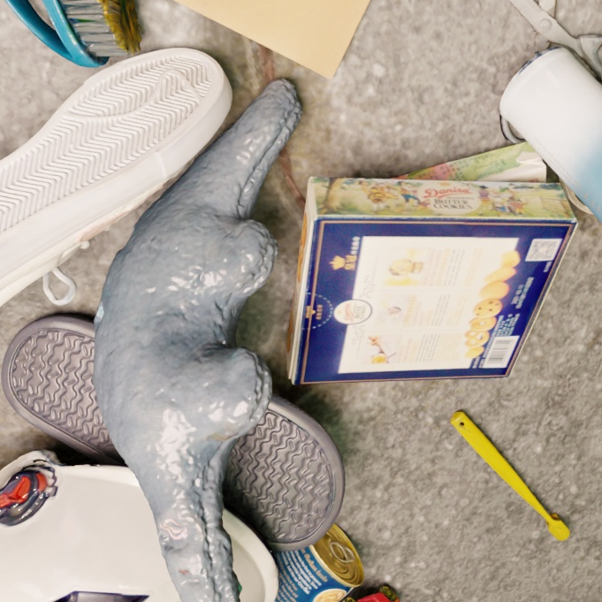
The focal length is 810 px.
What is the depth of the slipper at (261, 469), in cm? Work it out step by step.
Edges: (10, 342), (339, 506)
Real size parallel to the image plane ≈ 28.2 cm
Apparent size = √((339 - 10)² + (506 - 342)²) = 368 px
Depth = focal length · real size / apparent size = 810 · 28.2 / 368 = 62.1 cm
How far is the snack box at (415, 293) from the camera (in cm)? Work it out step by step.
Edges: (297, 256), (564, 254)
Real size parallel to the image plane ≈ 19.5 cm
Apparent size = √((564 - 297)² + (256 - 254)²) = 267 px
Depth = focal length · real size / apparent size = 810 · 19.5 / 267 = 59.2 cm
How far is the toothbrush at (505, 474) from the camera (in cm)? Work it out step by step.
Edges: (453, 413), (567, 538)
Real size parallel to the image plane ≈ 15.7 cm
Apparent size = √((567 - 453)² + (538 - 413)²) = 169 px
Depth = focal length · real size / apparent size = 810 · 15.7 / 169 = 75.2 cm
